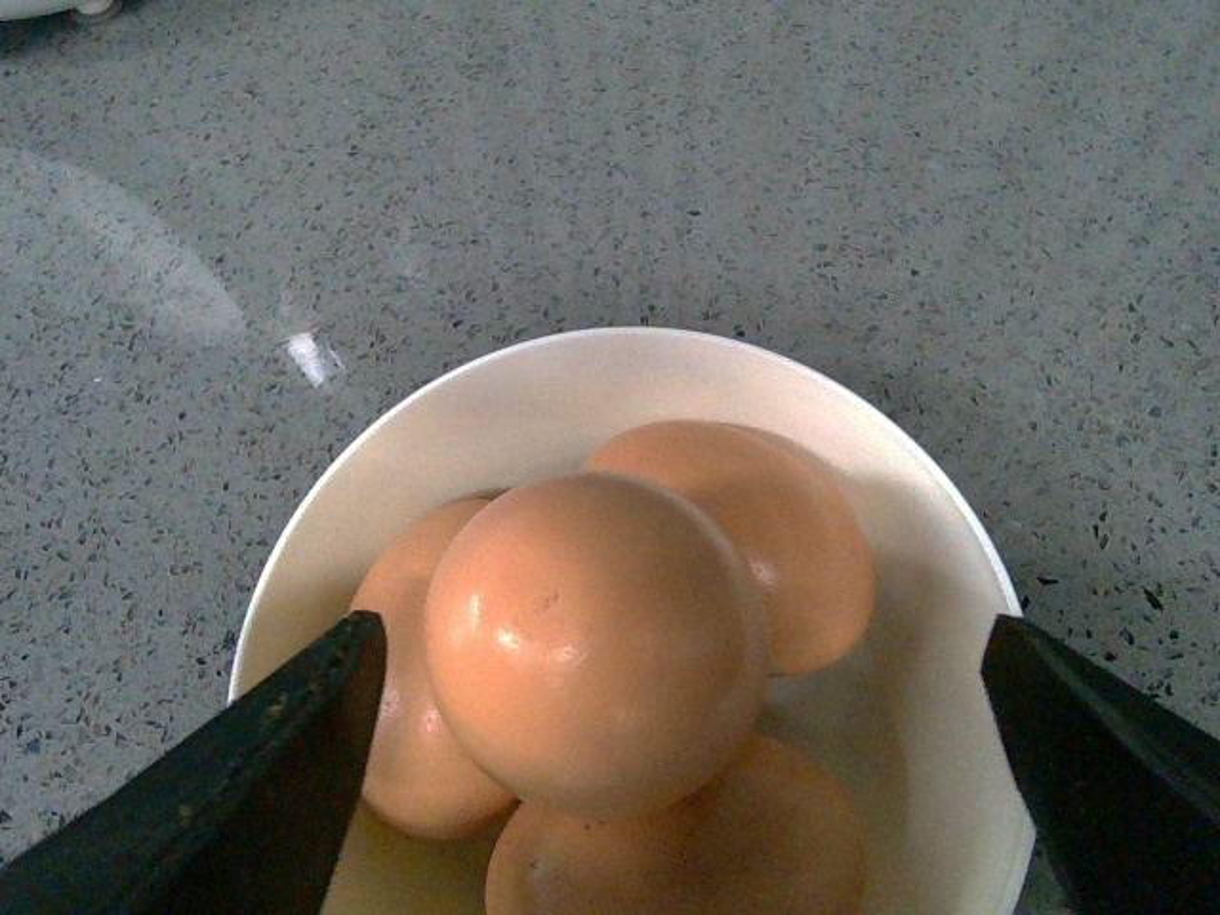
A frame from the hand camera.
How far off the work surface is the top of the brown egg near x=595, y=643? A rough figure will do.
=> It reaches 8 cm.
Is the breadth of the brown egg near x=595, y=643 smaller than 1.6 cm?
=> No
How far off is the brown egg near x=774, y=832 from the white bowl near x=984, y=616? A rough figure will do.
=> I get 4 cm.
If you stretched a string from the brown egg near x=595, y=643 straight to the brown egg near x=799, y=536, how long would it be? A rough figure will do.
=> I'd say 6 cm.
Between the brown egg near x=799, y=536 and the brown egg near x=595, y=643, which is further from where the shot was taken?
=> The brown egg near x=799, y=536 is the farther one.
